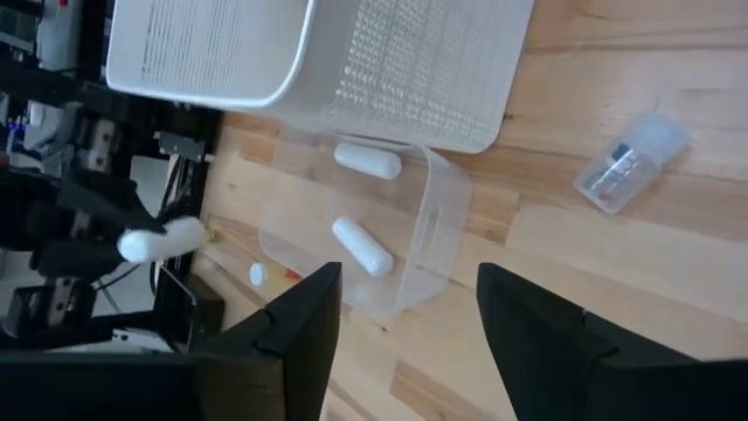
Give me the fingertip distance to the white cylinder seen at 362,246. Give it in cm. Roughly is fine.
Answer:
It's 27 cm.
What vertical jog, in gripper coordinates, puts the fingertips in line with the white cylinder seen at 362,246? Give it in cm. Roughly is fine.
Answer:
It's 11 cm down in the gripper's frame.
